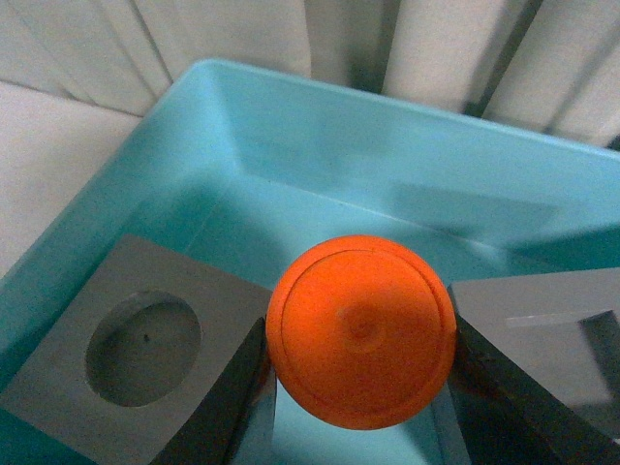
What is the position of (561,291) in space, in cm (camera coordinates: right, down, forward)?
(11.7, 2.5, 17.8)

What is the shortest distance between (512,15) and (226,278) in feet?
0.624

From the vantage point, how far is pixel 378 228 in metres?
0.294

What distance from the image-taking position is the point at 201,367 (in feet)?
0.536

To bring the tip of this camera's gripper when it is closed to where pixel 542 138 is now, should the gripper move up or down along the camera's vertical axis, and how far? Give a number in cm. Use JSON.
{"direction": "up", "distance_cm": 7.4}

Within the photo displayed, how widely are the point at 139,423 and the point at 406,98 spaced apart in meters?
0.216

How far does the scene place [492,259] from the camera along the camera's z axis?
10.77 inches

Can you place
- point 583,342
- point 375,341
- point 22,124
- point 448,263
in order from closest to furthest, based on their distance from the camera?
1. point 375,341
2. point 583,342
3. point 448,263
4. point 22,124

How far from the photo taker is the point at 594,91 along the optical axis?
0.628 ft

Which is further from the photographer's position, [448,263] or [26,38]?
[26,38]

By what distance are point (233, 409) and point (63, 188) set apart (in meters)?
0.339

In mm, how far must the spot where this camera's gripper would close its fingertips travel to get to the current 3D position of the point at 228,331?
86

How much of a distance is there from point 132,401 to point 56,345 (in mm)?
45

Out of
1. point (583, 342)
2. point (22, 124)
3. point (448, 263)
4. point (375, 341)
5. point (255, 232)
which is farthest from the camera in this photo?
point (22, 124)

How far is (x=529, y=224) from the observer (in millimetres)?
248

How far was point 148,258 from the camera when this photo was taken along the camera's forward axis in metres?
0.193

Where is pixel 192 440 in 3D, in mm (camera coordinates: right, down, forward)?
(-19, 33, 62)

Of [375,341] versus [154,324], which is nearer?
[375,341]

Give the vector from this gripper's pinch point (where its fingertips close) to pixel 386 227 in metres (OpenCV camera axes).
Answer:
(0.049, -0.030, 0.193)

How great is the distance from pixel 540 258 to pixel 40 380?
299 mm

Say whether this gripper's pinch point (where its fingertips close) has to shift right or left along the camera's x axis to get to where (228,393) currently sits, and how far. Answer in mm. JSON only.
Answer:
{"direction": "left", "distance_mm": 23}

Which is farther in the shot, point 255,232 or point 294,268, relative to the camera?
point 255,232

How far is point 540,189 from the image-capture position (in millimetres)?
223

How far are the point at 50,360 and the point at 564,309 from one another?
23.1 centimetres

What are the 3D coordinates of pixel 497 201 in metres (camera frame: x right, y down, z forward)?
(0.119, -0.022, 0.244)

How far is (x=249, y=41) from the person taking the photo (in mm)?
242

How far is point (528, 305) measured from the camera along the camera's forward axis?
176mm
